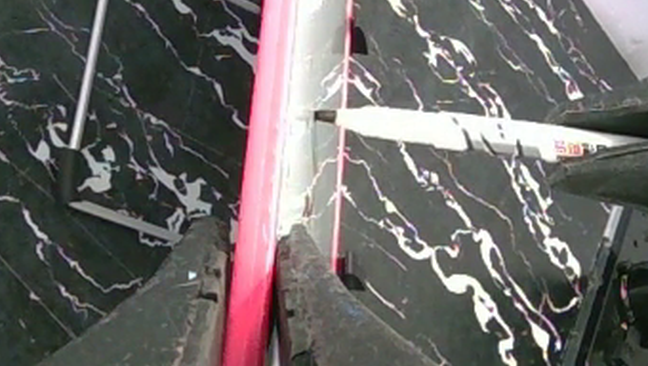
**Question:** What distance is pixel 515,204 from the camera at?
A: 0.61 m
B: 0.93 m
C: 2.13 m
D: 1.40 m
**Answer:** A: 0.61 m

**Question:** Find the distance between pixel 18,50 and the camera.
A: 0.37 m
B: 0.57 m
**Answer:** A: 0.37 m

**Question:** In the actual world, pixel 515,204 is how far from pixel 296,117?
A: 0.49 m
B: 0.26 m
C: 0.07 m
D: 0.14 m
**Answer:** A: 0.49 m

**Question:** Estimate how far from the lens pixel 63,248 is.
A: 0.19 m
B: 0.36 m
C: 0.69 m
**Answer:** B: 0.36 m

